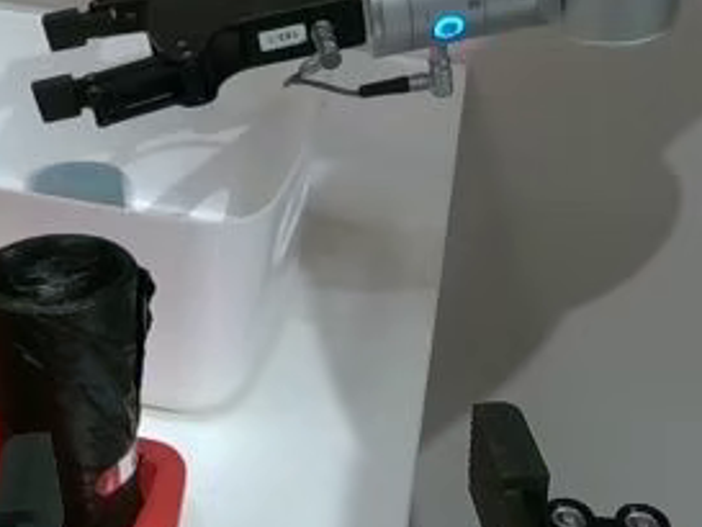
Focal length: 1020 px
1. How far back from the lens is the point at (384, 235)? Answer in cm.
62.5 cm
2. How far back from the lens is the point at (389, 62)? Answer in cm.
86.6 cm
3. How far back from the lens is the point at (281, 394)? Answer in cm.
49.8 cm
4. How far back from the lens is the point at (590, 6)? Answer in cm.
44.4 cm
5. How far back from the lens is the point at (402, 165)? Answer in cm.
70.2 cm
6. How far back from the lens is the point at (153, 443)? Answer in cm.
36.5 cm
7. Need depth of the point at (268, 86) from the camera. Answer in cm.
59.3 cm
